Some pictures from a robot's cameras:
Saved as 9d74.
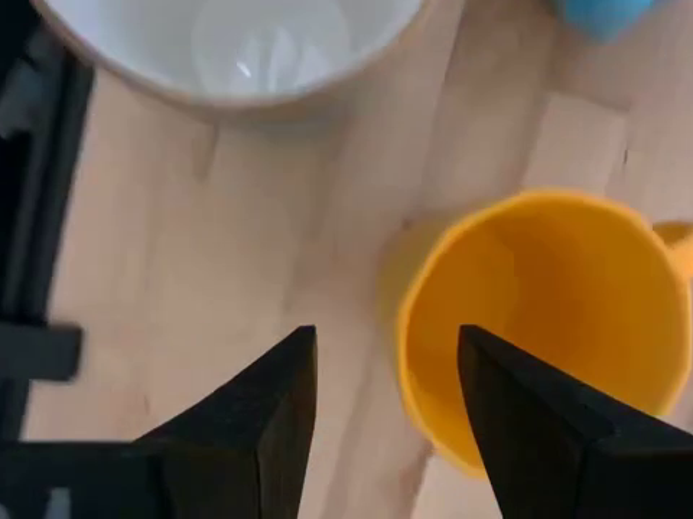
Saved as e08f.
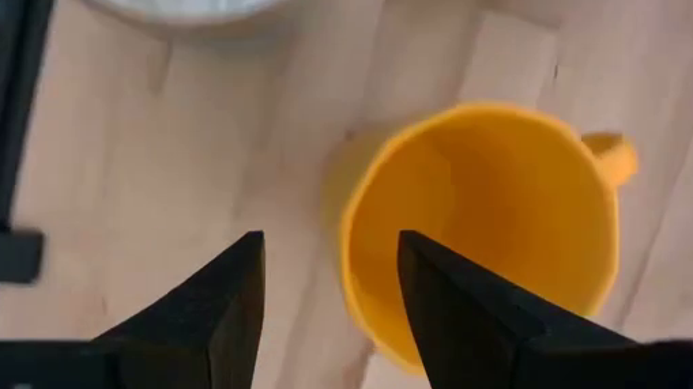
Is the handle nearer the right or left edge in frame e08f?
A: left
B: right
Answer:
B
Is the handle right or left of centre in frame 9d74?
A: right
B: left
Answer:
A
